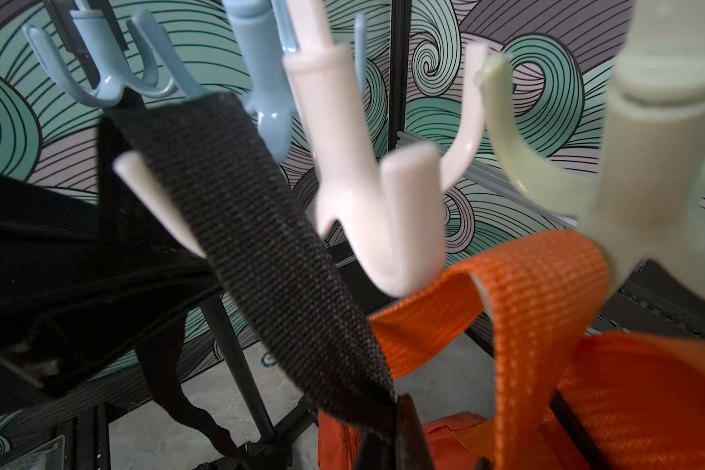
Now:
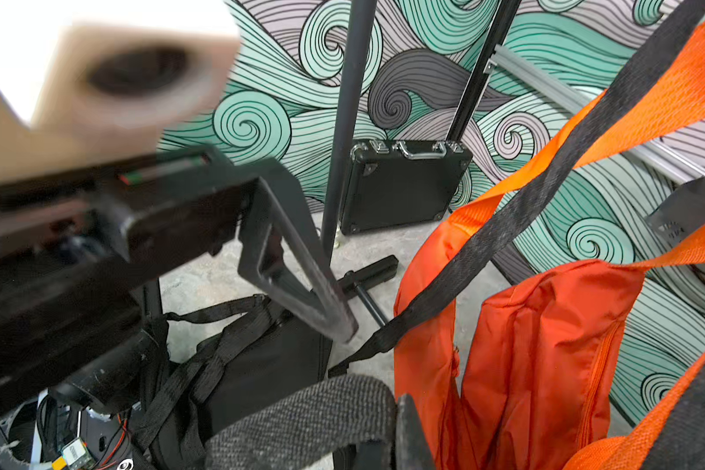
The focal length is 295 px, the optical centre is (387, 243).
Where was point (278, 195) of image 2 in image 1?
moved
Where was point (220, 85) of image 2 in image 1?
moved
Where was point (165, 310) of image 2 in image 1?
out of view
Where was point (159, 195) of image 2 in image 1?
moved
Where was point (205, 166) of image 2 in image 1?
moved
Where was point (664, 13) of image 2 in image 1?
[517, 82]
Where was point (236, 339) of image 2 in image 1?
out of view
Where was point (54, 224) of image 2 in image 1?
out of view
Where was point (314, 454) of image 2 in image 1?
out of view
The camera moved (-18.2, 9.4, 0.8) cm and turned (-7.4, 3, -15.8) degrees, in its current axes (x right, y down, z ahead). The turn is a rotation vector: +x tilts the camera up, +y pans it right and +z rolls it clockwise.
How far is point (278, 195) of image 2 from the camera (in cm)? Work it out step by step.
Match in image 1: it moved, so can't triangulate
Depth ~ 13.5 cm
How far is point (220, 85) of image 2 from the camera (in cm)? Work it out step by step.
Match in image 1: it moved, so can't triangulate
Depth ~ 7.2 cm
